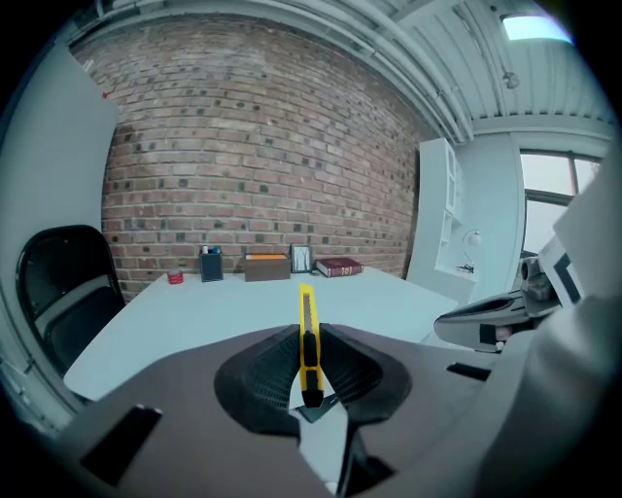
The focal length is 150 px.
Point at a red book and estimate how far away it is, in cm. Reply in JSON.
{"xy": [333, 266], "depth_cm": 73.5}
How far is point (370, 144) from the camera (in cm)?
86.2
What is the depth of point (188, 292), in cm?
41.6
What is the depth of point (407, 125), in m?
1.011
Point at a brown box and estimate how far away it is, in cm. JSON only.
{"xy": [258, 270], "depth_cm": 58.5}
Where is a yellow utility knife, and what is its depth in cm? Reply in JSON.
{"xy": [312, 379], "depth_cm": 8.8}
